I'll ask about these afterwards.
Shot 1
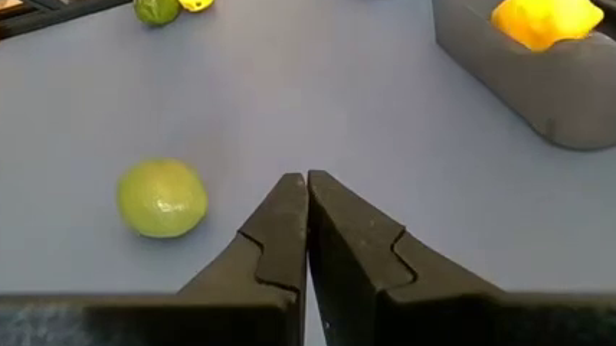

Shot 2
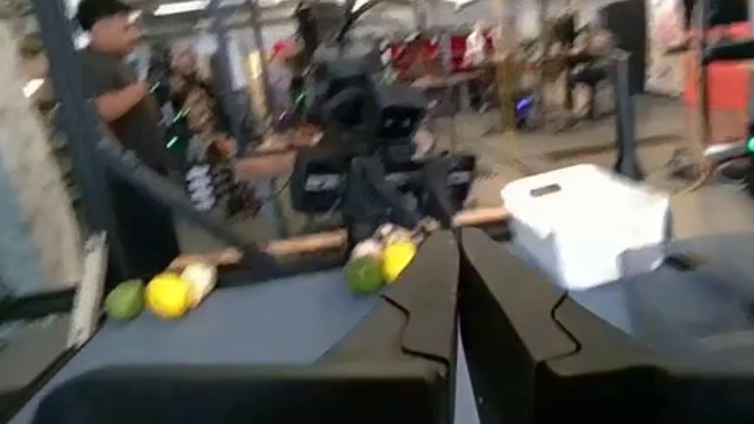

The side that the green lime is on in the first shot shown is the left.
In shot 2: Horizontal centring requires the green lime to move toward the right.
